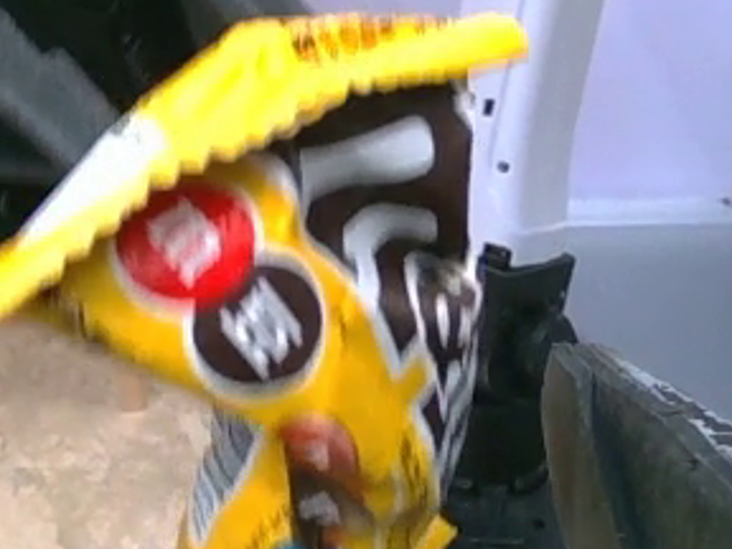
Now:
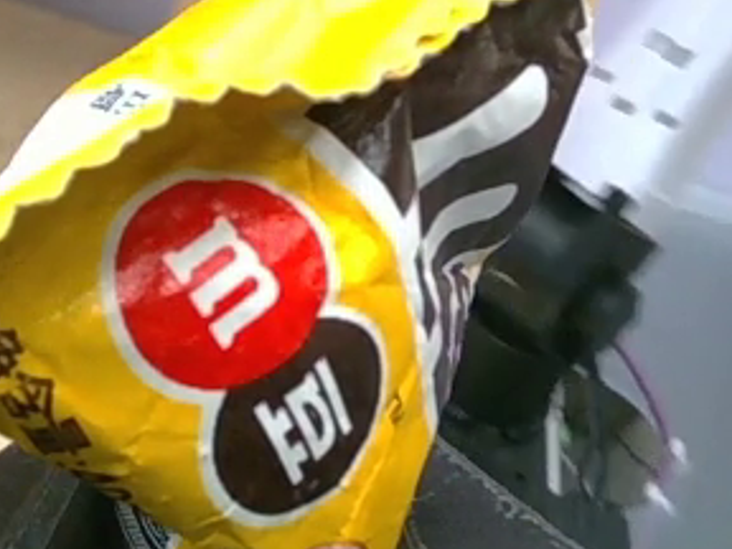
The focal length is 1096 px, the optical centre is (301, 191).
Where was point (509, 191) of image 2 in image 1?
moved
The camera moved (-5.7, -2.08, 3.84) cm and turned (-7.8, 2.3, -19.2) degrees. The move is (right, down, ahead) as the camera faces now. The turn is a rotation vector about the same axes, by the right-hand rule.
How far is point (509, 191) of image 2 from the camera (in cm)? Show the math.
Same point in image 1: it moved, so can't triangulate
Estimated depth ≈ 9.1 cm
